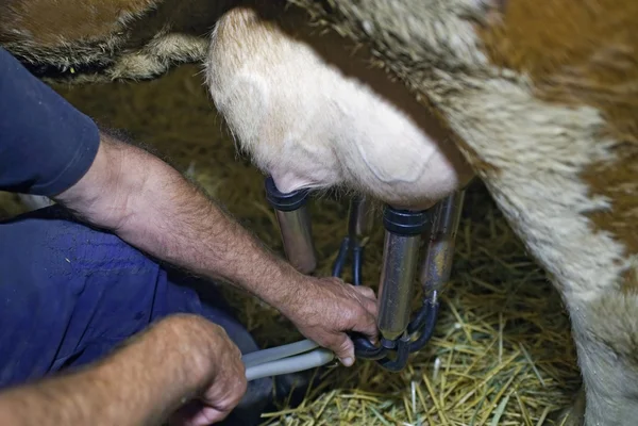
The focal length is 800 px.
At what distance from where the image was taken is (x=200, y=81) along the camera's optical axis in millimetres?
2318

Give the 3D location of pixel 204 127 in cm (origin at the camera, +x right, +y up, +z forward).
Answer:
(-32, 24, 222)

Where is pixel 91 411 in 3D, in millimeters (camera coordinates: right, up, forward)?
(-228, -199, 806)

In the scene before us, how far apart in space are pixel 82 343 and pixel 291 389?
1.44ft

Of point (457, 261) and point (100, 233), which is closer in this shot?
point (100, 233)

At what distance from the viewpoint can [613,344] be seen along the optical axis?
1.06m

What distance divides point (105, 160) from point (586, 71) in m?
0.64

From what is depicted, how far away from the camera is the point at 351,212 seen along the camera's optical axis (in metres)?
1.49

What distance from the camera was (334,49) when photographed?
3.45ft

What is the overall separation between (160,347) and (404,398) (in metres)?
0.70

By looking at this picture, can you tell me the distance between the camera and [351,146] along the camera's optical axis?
3.55 feet

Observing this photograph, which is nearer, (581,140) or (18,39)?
(581,140)

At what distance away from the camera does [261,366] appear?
51.9 inches

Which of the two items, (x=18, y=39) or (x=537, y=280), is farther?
(x=537, y=280)

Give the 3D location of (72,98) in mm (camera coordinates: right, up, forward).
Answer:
(-698, 324, 2277)

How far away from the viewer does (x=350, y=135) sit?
1.07 meters

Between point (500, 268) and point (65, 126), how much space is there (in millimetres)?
1034

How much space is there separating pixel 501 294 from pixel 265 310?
50 centimetres

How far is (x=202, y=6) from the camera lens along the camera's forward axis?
129cm

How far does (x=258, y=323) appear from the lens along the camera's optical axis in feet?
5.48

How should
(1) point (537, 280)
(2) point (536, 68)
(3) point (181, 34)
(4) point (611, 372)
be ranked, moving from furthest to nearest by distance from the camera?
(1) point (537, 280) → (3) point (181, 34) → (4) point (611, 372) → (2) point (536, 68)

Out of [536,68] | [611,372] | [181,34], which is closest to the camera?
[536,68]

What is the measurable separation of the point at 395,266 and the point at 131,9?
560 millimetres
